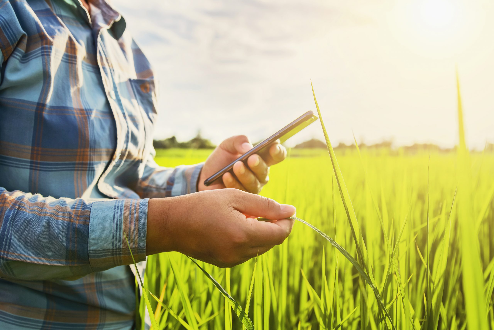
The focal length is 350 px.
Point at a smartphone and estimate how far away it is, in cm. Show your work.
Position in the image: (267, 144)
Endpoints: (204, 183), (313, 114)
Size in the image = √((313 - 204)² + (183 - 114)²) = 129 px
True size ≈ 15.0 cm
Depth = focal length × true size / size in the image = 350 × 15.0 / 129 = 40.7 cm
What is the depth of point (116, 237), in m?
0.289
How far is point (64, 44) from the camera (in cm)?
37.5
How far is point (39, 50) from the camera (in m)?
0.351
